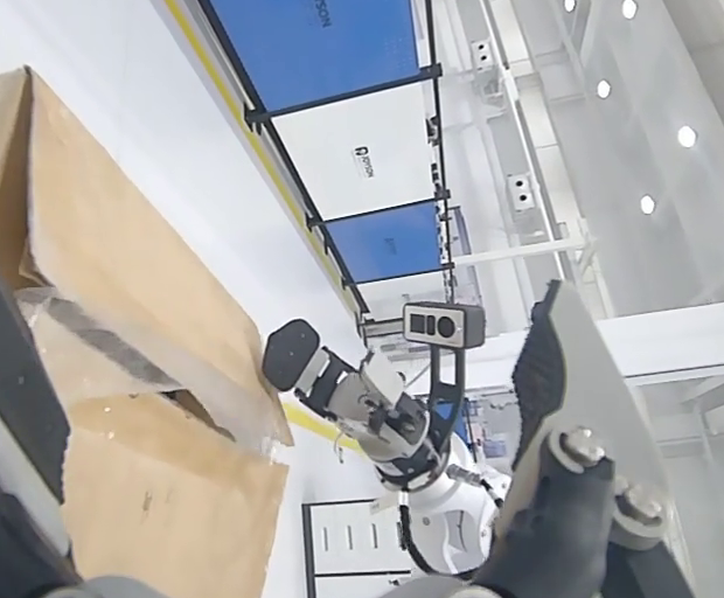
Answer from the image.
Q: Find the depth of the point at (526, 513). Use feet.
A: 0.3
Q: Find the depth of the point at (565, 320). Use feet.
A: 0.4
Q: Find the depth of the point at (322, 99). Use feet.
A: 9.8
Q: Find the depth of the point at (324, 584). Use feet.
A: 10.0
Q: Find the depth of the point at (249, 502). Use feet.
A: 1.3
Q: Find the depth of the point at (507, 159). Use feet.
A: 21.6
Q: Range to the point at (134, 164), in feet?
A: 5.8
